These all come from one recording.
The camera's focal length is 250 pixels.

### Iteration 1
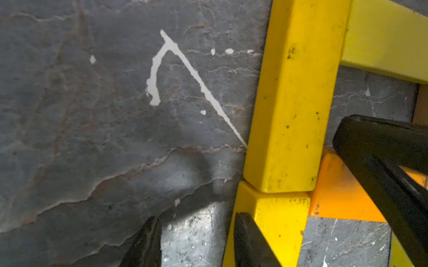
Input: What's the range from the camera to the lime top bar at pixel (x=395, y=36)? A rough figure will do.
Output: approximately 0.12m
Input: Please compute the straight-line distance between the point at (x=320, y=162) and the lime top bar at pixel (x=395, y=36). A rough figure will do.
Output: approximately 0.07m
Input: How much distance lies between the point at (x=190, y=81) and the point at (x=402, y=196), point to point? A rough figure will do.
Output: approximately 0.09m
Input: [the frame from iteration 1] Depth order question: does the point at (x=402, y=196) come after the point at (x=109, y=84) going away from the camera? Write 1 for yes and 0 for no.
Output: 1

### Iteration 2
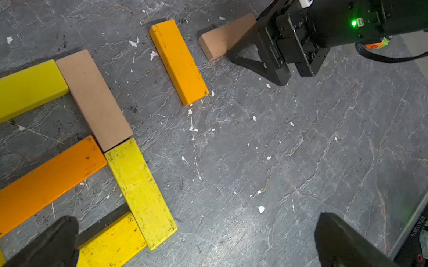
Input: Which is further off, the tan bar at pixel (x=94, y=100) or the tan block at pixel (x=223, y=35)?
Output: the tan block
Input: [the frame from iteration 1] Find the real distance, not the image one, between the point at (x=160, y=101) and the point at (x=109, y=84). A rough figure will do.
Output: approximately 0.02m

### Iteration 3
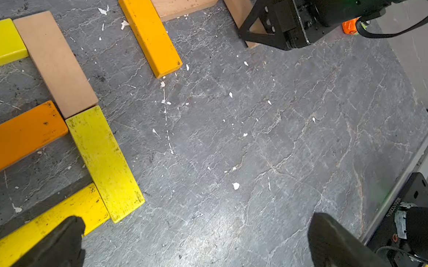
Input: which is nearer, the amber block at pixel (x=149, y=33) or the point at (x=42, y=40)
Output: the point at (x=42, y=40)
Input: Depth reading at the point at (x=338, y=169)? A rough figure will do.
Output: approximately 0.36m
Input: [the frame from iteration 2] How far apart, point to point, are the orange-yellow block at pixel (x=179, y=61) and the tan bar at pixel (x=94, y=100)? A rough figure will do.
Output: approximately 0.09m
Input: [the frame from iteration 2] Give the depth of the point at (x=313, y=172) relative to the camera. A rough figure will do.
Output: approximately 0.34m
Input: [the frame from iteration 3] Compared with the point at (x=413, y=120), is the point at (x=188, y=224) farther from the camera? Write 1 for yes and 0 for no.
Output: 0
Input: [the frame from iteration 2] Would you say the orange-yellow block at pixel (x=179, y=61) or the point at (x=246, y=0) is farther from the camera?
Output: the point at (x=246, y=0)
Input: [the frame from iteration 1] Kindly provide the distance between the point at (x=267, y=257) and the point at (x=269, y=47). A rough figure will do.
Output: approximately 0.07m
